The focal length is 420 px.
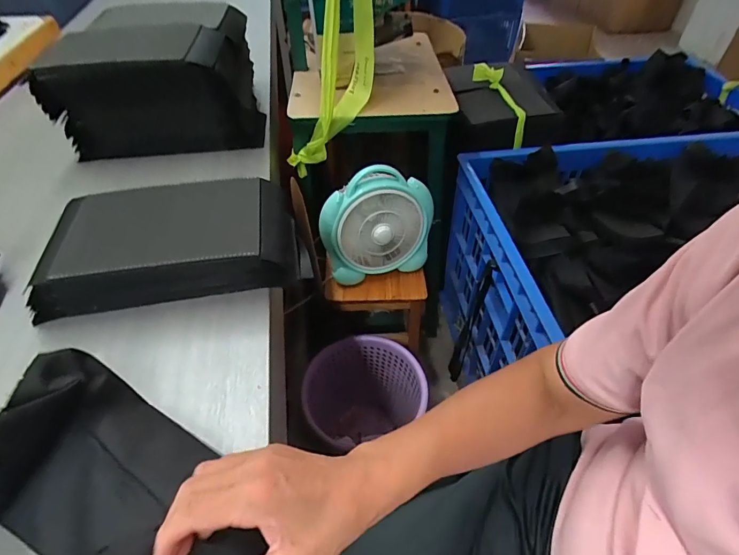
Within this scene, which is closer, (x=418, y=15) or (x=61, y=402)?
(x=61, y=402)

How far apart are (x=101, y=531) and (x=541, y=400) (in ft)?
1.155

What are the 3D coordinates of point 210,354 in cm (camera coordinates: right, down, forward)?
(-17.4, 8.4, 46.1)

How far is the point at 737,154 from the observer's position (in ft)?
3.188

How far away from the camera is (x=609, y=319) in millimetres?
332

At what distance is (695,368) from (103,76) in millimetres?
744

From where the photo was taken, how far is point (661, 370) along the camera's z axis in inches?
10.56

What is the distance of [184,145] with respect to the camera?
71.5cm

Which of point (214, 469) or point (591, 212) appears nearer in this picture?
point (214, 469)

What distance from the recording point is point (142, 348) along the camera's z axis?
0.457m

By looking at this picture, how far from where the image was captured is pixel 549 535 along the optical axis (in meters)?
0.393

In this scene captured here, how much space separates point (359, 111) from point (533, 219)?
1.301 feet

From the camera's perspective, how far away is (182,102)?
25.32 inches

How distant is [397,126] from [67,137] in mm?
577

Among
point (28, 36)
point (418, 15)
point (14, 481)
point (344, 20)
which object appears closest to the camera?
point (14, 481)

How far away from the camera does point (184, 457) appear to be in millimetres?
349

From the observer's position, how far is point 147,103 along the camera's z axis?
2.097 ft

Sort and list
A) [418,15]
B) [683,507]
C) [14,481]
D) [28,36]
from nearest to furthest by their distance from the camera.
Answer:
1. [683,507]
2. [14,481]
3. [28,36]
4. [418,15]

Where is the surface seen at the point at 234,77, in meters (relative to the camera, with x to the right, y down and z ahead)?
(-0.237, -0.349, 0.739)

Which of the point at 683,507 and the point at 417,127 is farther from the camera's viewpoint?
the point at 417,127

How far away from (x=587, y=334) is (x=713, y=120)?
133.6 cm

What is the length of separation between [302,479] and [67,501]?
187 millimetres

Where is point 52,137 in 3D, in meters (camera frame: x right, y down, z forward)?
(-0.507, -0.223, 0.674)
